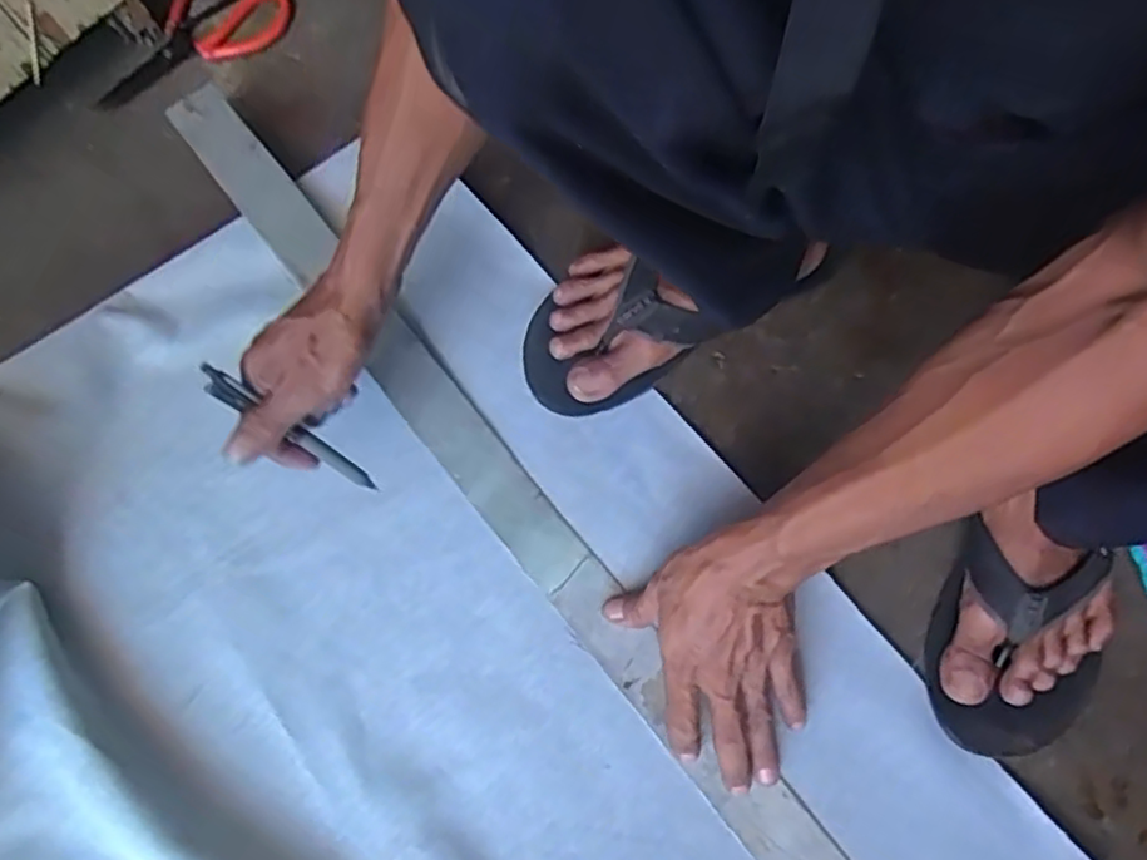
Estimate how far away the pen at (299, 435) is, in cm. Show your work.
Edge pixels: (204, 375), (373, 481)
True size across the view ≈ 13.0 cm
Size in pixels = √((373 − 204)² + (481 − 375)²) = 199 px
Focal length ≈ 800 px
Depth = focal length × true size / size in pixels = 800 × 13.0 / 199 = 52.3 cm
